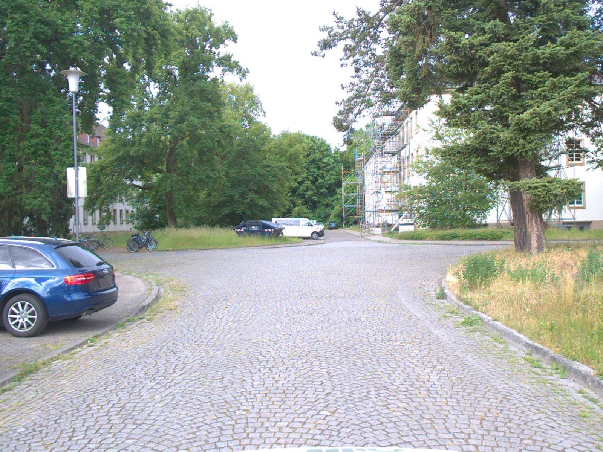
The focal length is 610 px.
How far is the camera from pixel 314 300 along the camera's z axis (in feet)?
41.2

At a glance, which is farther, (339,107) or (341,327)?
(339,107)

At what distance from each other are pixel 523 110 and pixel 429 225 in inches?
1214

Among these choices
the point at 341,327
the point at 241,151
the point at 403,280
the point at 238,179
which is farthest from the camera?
the point at 238,179

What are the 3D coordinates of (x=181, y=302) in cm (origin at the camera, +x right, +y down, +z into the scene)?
(-262, 160, 1344)

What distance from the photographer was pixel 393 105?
851 inches

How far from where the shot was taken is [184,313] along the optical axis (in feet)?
38.1

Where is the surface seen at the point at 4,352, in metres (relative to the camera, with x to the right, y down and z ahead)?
(-4.08, 1.66, 8.52)

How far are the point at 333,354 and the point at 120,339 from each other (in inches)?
149

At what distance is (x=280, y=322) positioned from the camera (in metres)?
10.1

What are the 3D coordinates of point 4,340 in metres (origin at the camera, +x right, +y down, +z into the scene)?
(-4.49, 1.65, 9.36)

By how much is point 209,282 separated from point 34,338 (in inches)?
315

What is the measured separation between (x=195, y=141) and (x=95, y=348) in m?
55.1

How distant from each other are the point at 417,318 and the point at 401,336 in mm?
1919

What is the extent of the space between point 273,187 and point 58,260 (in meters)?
63.9

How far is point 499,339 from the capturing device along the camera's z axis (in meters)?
8.28

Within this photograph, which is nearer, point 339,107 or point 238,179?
point 339,107

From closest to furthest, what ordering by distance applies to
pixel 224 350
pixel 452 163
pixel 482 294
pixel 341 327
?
pixel 224 350 → pixel 341 327 → pixel 482 294 → pixel 452 163

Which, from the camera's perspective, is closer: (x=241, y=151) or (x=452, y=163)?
(x=452, y=163)

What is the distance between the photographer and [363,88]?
69.1ft

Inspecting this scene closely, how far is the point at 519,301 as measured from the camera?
32.9 feet

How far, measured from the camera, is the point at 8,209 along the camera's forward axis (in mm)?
41744

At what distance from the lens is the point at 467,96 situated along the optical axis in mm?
16739
